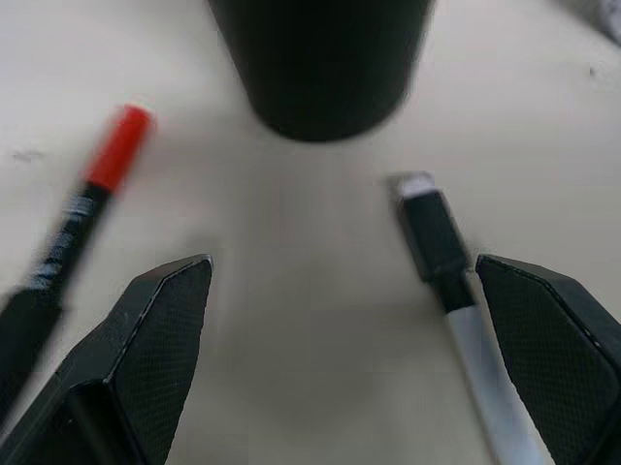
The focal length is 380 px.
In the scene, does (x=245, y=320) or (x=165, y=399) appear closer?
(x=165, y=399)

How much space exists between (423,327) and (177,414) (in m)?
0.064

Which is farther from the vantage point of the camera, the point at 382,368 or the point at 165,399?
the point at 382,368

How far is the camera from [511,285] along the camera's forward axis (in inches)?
3.28

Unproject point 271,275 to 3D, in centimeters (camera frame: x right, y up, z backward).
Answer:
(-1.2, -1.2, -11.1)

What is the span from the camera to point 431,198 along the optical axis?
11.7 centimetres

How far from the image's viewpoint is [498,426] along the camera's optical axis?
0.304ft

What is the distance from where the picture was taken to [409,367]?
0.099m

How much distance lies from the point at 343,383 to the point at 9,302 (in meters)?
0.097

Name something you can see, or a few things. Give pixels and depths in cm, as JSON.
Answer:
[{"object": "black cap", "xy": [441, 252], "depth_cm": 10.9}]

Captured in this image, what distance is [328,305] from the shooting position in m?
0.107

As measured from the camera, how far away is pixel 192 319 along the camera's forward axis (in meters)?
0.084

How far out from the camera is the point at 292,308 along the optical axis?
106 millimetres

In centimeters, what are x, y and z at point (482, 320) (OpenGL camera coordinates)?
(4.6, -2.4, -10.3)

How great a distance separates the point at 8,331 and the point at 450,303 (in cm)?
12.2

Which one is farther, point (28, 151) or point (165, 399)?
point (28, 151)

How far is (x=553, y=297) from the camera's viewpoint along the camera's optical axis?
70mm
